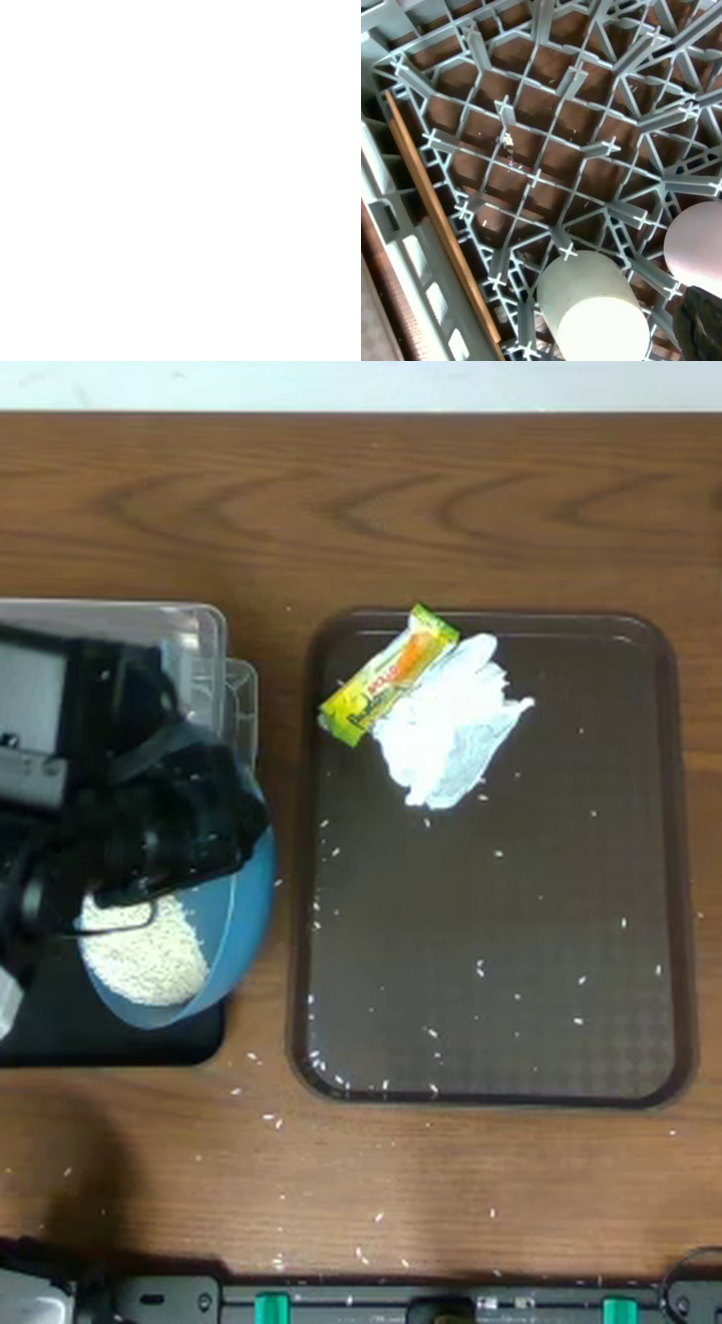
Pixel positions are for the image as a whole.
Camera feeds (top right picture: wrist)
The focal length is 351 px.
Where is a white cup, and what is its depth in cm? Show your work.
Pixel: (594, 317)
Opposite edges: (553, 335), (634, 295)
Size in pixels = √((634 - 553)² + (335 - 295)²) = 90 px
True size ≈ 6.0 cm
Depth = focal length · true size / size in pixels = 351 · 6.0 / 90 = 23.4 cm
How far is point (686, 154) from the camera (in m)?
0.300
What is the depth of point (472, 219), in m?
0.317
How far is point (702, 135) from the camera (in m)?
0.304
